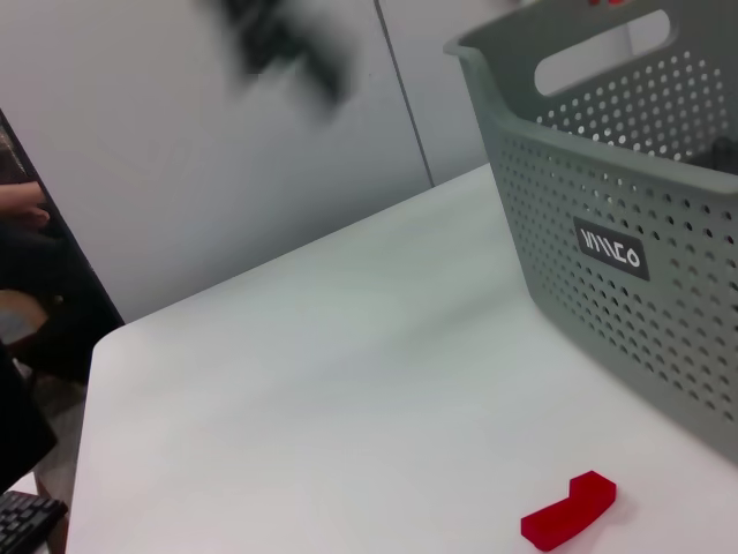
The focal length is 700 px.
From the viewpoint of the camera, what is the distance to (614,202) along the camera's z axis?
1.039ft

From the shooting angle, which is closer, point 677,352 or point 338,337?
point 677,352

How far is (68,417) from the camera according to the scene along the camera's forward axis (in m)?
2.17

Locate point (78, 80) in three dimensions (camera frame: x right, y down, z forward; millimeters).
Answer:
(-295, -200, 702)

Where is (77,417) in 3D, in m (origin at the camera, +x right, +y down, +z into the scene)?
(-0.908, 0.415, 2.149)

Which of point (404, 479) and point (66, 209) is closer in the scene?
point (404, 479)

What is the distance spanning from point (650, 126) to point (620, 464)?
0.900 feet

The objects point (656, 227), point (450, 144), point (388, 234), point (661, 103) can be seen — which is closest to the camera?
point (656, 227)

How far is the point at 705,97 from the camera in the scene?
519 millimetres

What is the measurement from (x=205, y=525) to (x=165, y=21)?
0.50 meters

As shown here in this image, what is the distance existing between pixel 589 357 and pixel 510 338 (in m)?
0.06

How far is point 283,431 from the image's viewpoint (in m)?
0.48

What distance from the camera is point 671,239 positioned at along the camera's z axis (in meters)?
0.29

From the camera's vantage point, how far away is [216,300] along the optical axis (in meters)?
0.71

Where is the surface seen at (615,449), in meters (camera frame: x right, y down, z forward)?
(0.124, 0.087, 0.365)

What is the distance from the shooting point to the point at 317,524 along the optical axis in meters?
0.39

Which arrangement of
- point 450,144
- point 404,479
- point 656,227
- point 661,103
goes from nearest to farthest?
point 656,227 → point 404,479 → point 661,103 → point 450,144

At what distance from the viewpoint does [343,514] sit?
39.1cm

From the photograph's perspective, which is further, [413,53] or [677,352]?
[413,53]

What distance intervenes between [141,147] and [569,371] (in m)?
0.52

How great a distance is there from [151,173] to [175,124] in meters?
0.06

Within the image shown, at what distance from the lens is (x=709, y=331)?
0.29 metres

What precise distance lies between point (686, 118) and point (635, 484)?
0.991 feet
